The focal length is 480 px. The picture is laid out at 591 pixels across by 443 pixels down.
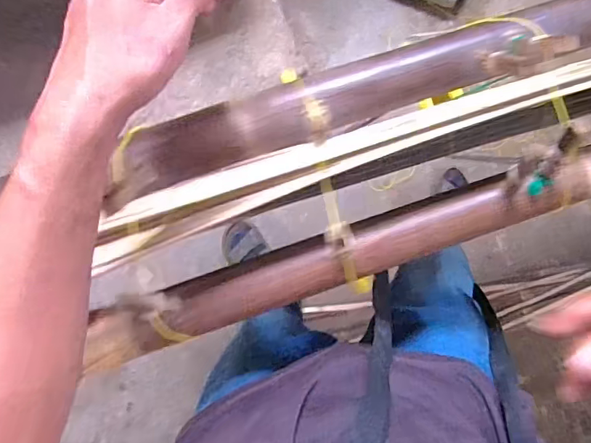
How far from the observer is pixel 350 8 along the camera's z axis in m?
1.181

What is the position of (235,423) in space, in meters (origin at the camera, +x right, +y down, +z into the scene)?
(-0.044, 0.160, 0.419)

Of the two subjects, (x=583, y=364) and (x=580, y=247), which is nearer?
(x=583, y=364)

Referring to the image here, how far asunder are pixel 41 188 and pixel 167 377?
1.152 m

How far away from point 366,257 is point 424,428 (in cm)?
13.6

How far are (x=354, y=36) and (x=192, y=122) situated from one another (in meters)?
0.913

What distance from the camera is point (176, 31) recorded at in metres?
0.268

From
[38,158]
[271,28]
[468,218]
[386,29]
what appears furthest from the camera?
[386,29]

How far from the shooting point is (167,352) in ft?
4.307

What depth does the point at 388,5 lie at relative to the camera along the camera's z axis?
45.60 inches

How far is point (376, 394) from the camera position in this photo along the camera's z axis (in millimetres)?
384

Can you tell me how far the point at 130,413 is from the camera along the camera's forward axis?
131.3 cm

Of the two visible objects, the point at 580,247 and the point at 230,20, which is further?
the point at 580,247

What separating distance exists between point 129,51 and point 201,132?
0.137 meters

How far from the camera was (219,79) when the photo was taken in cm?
101.5

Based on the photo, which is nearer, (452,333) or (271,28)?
(452,333)

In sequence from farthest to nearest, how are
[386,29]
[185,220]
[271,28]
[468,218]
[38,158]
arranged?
[386,29] > [271,28] > [185,220] > [468,218] > [38,158]

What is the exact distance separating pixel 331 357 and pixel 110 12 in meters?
0.317

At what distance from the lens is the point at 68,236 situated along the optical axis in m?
0.265

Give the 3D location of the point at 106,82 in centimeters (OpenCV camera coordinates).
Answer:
(-9.4, -7.2, 25.5)

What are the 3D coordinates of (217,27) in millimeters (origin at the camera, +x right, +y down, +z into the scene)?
(-162, -411, 1004)

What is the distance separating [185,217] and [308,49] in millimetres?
867

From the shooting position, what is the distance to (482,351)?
0.511 meters
